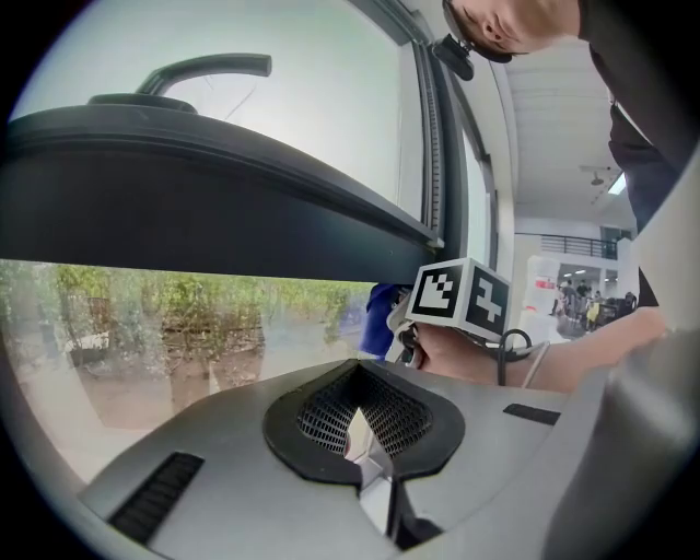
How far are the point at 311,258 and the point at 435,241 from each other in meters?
0.219

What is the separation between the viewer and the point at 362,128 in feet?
0.769

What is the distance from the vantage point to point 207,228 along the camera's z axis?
0.081 m

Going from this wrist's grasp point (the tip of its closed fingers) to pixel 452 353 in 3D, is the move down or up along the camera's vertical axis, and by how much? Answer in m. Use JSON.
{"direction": "down", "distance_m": 0.026}

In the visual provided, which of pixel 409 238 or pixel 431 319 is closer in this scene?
pixel 431 319

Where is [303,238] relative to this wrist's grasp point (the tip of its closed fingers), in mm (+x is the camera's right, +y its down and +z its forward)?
(-48, -84, 18)

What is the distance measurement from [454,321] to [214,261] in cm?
17.5

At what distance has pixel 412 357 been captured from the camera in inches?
7.25

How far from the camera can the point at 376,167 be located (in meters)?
0.270

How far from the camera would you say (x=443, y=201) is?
0.891ft

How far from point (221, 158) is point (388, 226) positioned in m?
0.176

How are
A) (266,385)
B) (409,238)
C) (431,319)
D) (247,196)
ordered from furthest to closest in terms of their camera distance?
(409,238) > (431,319) > (247,196) > (266,385)

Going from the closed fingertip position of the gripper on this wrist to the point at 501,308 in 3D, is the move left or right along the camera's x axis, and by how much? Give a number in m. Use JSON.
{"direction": "right", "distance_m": 0.124}

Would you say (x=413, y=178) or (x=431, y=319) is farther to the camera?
(x=413, y=178)

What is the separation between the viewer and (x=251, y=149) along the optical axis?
0.257 feet

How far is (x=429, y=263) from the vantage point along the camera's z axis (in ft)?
0.933

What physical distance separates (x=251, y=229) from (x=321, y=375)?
0.340ft

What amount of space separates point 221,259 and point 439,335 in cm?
19.7

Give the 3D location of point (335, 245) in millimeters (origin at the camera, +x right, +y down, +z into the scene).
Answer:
(-17, -28, 150)

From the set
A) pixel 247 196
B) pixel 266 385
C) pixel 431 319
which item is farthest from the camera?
pixel 431 319

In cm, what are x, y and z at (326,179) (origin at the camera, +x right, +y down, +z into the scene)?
(-2.1, -7.5, 11.7)

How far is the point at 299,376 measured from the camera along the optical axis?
0.081 meters

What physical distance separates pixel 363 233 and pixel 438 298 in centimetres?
9.7

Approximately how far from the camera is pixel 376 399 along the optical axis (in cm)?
8.3

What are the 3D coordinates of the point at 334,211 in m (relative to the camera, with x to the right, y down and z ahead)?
(-0.018, -0.058, 0.142)

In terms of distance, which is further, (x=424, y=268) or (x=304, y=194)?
(x=424, y=268)

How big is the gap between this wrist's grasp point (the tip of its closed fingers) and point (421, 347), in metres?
0.103
